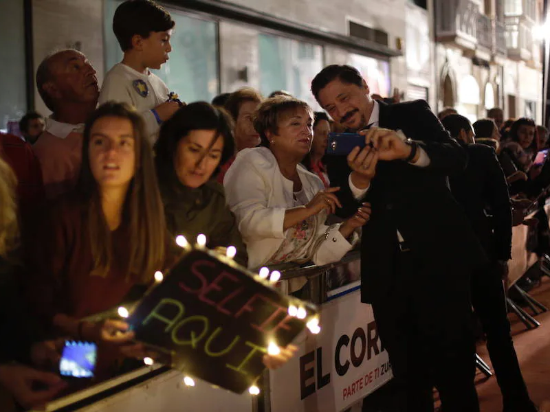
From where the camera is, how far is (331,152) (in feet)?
10.0

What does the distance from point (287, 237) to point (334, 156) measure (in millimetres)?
531

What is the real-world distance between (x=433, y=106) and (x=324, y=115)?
15596 mm

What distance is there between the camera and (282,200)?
360 cm

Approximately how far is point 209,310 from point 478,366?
3.85m

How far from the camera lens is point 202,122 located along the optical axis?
9.66 ft

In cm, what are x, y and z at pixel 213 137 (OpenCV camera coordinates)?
(-29, -32, 296)

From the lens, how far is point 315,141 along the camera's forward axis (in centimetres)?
500

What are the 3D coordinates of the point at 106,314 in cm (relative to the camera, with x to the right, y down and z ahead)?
(-57, 36, 214)

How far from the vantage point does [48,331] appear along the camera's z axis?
2153 mm

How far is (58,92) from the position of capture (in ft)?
11.4

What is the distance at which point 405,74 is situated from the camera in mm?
17445

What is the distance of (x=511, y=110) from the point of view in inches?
1111

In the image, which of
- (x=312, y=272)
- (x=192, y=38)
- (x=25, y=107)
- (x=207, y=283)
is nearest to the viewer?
(x=207, y=283)

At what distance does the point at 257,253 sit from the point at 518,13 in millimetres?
27717

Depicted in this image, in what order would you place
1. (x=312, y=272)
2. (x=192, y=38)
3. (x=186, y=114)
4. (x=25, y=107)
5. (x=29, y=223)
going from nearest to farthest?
1. (x=29, y=223)
2. (x=186, y=114)
3. (x=312, y=272)
4. (x=25, y=107)
5. (x=192, y=38)

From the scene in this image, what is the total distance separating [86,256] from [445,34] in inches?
773

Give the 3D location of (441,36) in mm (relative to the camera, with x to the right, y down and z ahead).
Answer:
(5245, -5375, 20191)

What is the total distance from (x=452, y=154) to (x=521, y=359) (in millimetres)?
3144

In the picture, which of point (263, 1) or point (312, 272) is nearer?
point (312, 272)

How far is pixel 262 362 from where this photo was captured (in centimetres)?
201

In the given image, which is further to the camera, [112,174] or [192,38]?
[192,38]
